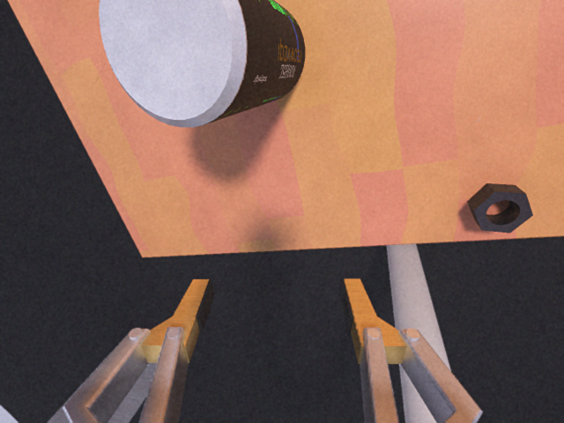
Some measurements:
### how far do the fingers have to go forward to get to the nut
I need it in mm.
80

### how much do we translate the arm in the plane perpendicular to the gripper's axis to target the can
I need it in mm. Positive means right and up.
[-28, +103]

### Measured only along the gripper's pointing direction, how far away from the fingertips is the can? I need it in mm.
16

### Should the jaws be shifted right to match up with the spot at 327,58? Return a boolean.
true

